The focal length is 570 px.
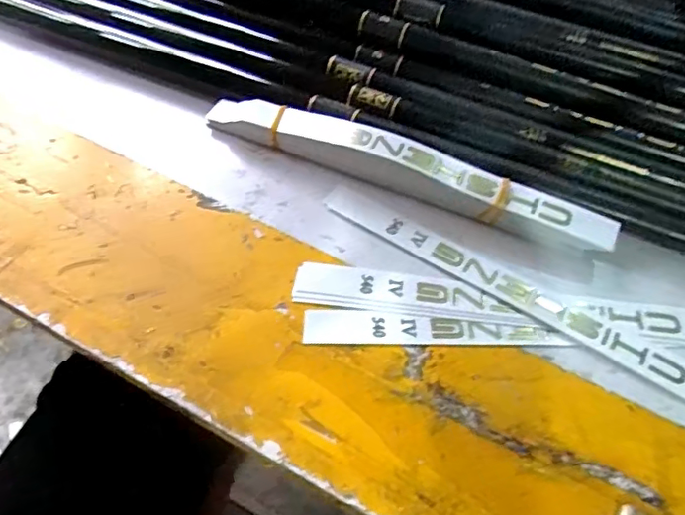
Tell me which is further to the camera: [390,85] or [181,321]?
[390,85]

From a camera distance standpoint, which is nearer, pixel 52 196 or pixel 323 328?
pixel 323 328

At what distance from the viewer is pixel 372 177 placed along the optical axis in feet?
1.126

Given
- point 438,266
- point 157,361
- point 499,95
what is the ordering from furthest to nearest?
point 499,95, point 438,266, point 157,361

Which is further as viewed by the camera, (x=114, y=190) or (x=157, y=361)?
(x=114, y=190)

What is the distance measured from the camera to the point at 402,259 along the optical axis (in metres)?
0.318

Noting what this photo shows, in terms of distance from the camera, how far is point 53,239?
31.5cm

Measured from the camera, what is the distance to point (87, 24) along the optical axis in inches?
16.07

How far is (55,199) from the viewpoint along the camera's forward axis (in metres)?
0.331

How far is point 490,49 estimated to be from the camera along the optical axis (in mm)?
384

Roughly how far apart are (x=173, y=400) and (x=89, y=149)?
0.595 ft

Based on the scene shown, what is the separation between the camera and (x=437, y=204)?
0.336 m

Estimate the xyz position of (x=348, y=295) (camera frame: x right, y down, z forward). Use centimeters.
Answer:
(0.3, 2.0, 30.3)

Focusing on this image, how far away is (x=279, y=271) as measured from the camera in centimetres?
31.0

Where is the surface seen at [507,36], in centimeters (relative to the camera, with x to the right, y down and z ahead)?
(11.2, -15.1, 38.6)

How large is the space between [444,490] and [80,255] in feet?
0.734

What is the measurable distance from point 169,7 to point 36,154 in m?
0.153

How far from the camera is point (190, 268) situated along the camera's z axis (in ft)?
1.018

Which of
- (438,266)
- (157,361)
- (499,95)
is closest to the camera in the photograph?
(157,361)

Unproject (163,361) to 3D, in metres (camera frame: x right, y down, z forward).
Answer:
(-0.087, 0.051, 0.277)

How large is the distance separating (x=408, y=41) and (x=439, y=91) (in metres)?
0.046

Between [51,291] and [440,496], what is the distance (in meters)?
0.218

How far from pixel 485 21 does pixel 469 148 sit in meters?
0.105
